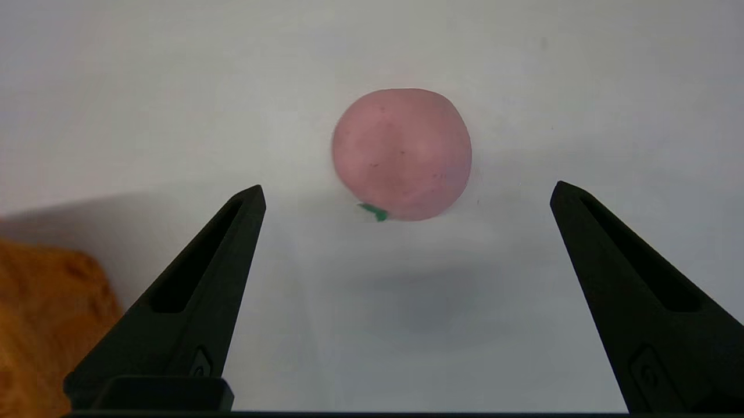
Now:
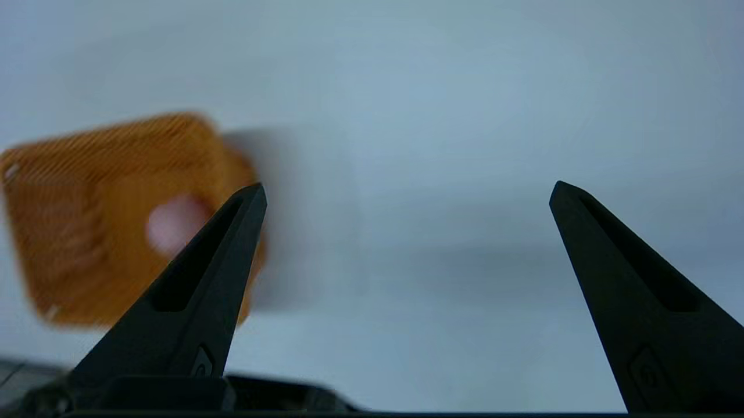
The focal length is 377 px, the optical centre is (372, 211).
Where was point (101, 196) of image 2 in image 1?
out of view
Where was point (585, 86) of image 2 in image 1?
[626, 86]
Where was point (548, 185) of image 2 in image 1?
hidden
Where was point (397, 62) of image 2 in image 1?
[339, 59]
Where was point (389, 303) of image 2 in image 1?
out of view
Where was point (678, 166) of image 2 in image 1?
out of view
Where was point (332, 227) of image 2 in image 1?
[257, 344]
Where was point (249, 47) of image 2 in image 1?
[48, 38]
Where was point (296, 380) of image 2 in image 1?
out of view
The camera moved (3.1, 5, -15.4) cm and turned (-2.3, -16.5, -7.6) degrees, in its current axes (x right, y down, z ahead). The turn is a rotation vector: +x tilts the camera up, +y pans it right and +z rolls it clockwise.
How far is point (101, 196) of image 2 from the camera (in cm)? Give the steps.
Match in image 1: out of view, so can't triangulate
Depth ≈ 47.1 cm
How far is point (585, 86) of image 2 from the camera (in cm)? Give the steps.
Match in image 1: (626, 86)
Lens distortion: small
Corrected for the turn = (626, 86) rotated by (2.3, 16.5, 7.6) degrees = (858, 82)
Parallax in x = 858 − 585 = 273 px
Pixels from centre = 858 − 372 = 486 px
Depth = (focal length × move right − pixels from centre × move ahead) / parallax = (377 × 3.1 − 486 × (-15.4)) / 273 = (1168.7 − (-7484.4)) / 273 = 8653.1 / 273 = 31.7 cm
